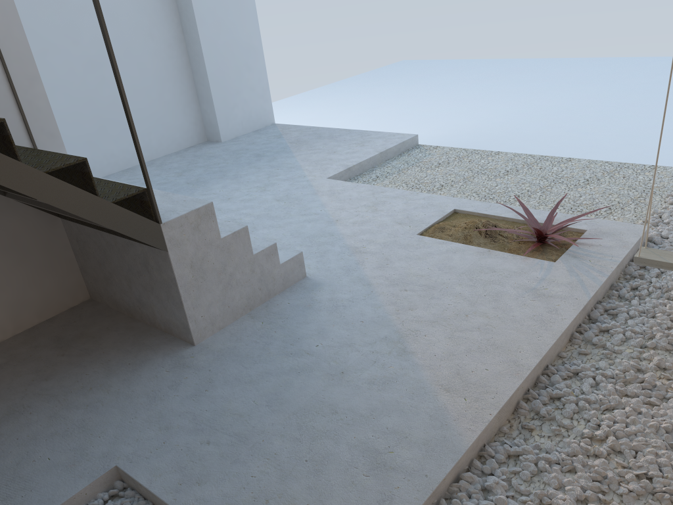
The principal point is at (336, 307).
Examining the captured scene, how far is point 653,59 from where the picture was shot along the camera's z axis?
1270cm

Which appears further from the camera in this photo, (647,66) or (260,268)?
(647,66)

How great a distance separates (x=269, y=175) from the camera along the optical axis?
5.92m

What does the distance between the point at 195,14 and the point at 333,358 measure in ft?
17.8

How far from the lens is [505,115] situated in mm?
9968

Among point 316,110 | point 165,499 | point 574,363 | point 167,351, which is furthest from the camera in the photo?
point 316,110

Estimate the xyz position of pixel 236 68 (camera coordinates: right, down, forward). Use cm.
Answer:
(-126, -300, 730)

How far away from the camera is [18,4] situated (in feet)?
18.2

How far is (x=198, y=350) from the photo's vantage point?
320cm

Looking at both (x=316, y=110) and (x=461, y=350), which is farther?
(x=316, y=110)

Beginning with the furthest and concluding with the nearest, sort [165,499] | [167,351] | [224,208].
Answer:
[224,208] > [167,351] > [165,499]

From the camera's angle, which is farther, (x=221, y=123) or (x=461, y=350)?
(x=221, y=123)

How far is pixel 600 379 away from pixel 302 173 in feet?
12.7

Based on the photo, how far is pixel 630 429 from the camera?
2.42 m

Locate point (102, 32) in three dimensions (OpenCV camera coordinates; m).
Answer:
(-0.99, -1.16, 2.46)

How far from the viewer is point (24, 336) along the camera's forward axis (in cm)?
356

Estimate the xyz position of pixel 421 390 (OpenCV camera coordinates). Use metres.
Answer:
(0.39, 0.39, 2.68)

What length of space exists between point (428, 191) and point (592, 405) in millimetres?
3080

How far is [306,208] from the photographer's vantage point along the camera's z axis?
496 cm

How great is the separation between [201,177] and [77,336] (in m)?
3.07

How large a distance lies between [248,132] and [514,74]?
26.3 ft

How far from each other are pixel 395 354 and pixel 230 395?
0.85m

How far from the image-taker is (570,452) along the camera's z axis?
93.6 inches
